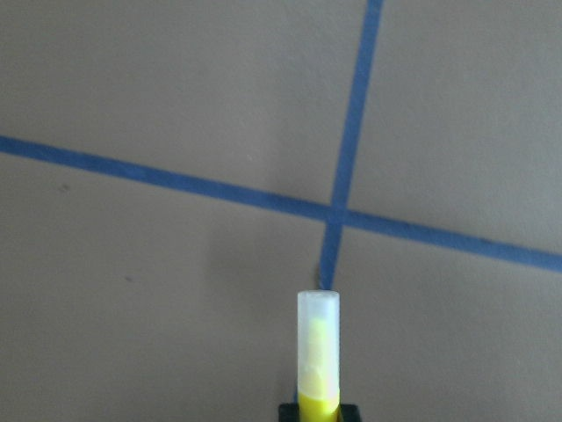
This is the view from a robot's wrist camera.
So how far away from us is the pale-capped yellow pen at (x=318, y=352) in this picture? In cm, please. A rough figure will do. Reply in plain English. -> Its depth is about 14 centimetres.
Range to the spot at (x=484, y=267)? In cm, please. A rough figure will do. Reply in plain English. -> 24 centimetres.
How far away from the viewer does the spot at (x=75, y=214) sit? In cm, please. A rough figure will do. Reply in plain English. -> 24 centimetres from the camera.
Depth to the spot at (x=406, y=138), please. In cm, please. A rough figure will do. Reply in plain English. -> It's about 25 centimetres away.
Let me know the depth of the spot at (x=22, y=104). In cm, please. A rough figure will do. Reply in plain English. -> I'd estimate 25 centimetres.
